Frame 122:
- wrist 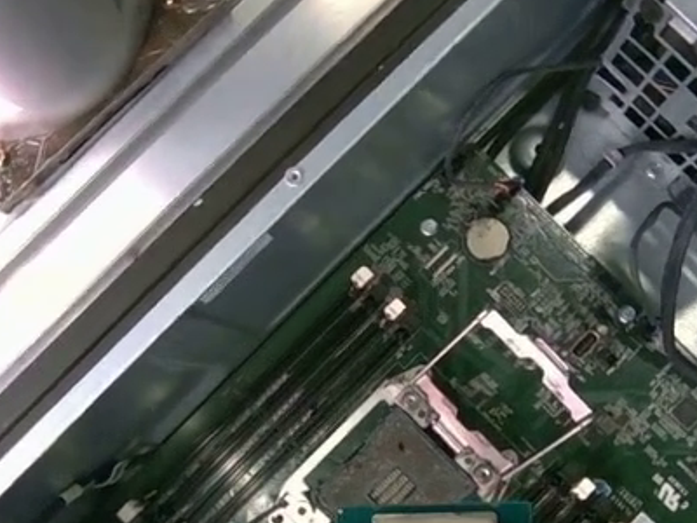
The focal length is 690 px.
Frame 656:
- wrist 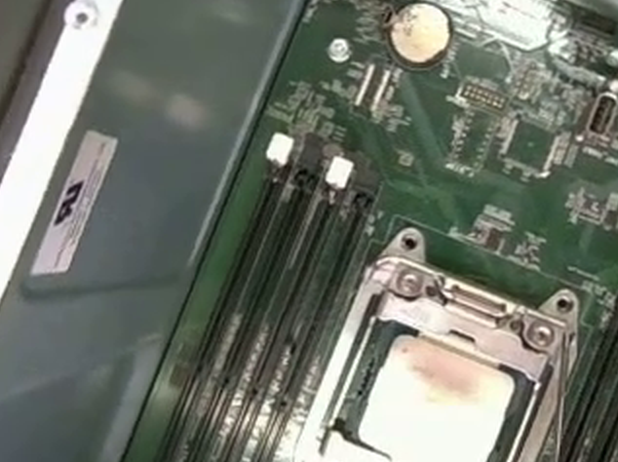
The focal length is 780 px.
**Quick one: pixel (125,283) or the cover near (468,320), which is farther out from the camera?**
The cover near (468,320) is farther.

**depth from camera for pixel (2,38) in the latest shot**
Approximately 119 millimeters.

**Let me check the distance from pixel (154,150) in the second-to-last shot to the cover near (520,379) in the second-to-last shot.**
~220 millimeters

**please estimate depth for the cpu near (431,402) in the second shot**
Close to 250 millimeters.

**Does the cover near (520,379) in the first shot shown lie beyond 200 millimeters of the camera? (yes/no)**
Yes.

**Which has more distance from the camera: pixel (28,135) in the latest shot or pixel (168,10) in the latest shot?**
Pixel (168,10) in the latest shot is deeper.

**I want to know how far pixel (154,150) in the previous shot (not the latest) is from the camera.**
It's about 374 millimeters away.

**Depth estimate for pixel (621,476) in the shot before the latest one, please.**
301 millimeters, roughly.

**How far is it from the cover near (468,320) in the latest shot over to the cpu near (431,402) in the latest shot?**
Somewhere around 29 millimeters.

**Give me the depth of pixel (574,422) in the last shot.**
About 250 millimeters.

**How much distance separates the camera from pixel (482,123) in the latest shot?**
Around 258 millimeters.

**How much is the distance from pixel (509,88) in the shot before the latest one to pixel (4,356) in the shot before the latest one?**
Best guess: 285 millimeters.

